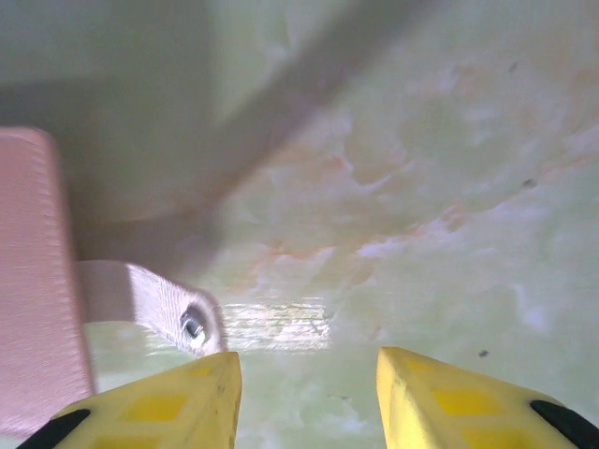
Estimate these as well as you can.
> How far does the spot at (503, 87) sit from the spot at (281, 53)?
(A) 6.4 inches
(B) 1.5 inches
(C) 3.0 inches
(C) 3.0 inches
> which is nearer, the spot at (3, 198) or the spot at (535, 179)
(A) the spot at (3, 198)
(B) the spot at (535, 179)
(A) the spot at (3, 198)
> Does the gap between the lens and the spot at (281, 53) exceed 5.9 inches?
(A) Yes
(B) No
(B) No
> The spot at (61, 138) — depth?
(A) 4.7 inches
(B) 20.2 inches
(C) 7.6 inches
(D) 12.4 inches
(A) 4.7 inches
